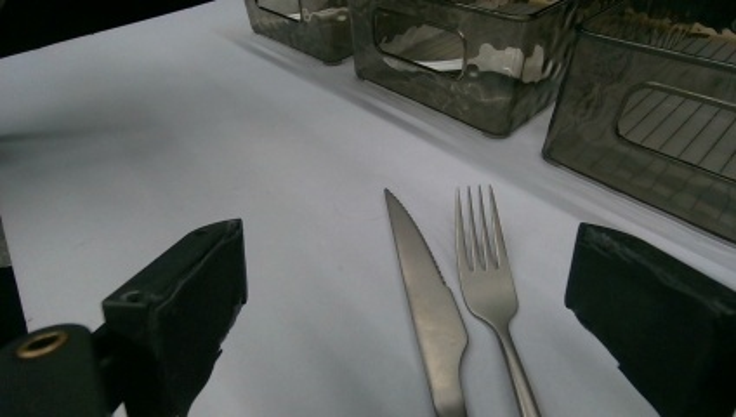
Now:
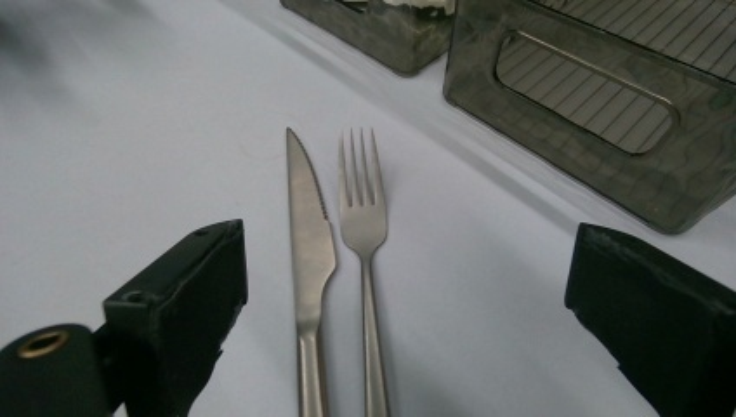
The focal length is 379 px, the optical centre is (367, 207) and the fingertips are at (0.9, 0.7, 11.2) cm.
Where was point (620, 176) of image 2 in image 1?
out of view
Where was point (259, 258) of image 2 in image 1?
[374, 329]
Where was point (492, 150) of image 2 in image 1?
[612, 210]
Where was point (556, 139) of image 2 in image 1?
[690, 195]
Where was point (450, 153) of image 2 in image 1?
[567, 214]
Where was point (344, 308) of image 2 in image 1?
[488, 392]
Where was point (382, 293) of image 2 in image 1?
[531, 373]
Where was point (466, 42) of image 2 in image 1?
[580, 100]
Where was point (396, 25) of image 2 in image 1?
[490, 89]
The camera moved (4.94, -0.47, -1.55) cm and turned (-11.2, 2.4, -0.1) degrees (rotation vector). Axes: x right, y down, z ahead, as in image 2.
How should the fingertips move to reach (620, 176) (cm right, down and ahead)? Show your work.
In image 1: out of view, so can't triangulate
Depth ≈ 17.8 cm
Right of the camera = (x - centre x) * depth / focal length = (620 - 367) * 17.8 / 379 = 11.9 cm
Down from the camera = (y - centre y) * depth / focal length = (176 - 207) * 17.8 / 379 = -1.5 cm
From the fingertips = (right, down, depth) - fingertips = (11.9, -1.5, 17.8) - (0.9, 0.7, 11.2) = (11.0, -2.2, 6.6) cm
Between the fingers? no
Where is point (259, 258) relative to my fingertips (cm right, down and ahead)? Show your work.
In image 1: (374, 329)
Lens distortion: small
With the camera's turn undone = (374, 329) rotated by (11.2, -2.4, 0.1) degrees = (358, 251)
Shift in x = 358 - 259 = 99 px
Pixels from centre = 358 - 367 = -9 px
Depth = (focal length * move right - pixels from centre * move ahead) / shift = (379 * 4.94 - (-9) * (-1.55)) / 99 = (1872.26 - 13.95) / 99 = 1858.31 / 99 = 18.8 cm
Right of the camera = (x - centre x) * depth / focal length = (259 - 367) * 18.8 / 379 = -5.4 cm
Down from the camera = (y - centre y) * depth / focal length = (258 - 207) * 18.8 / 379 = 2.5 cm
From the fingertips = (right, down, depth) - fingertips = (-5.4, 2.5, 18.8) - (0.9, 0.7, 11.2) = (-6.3, 1.8, 7.6) cm
Between the fingers? no
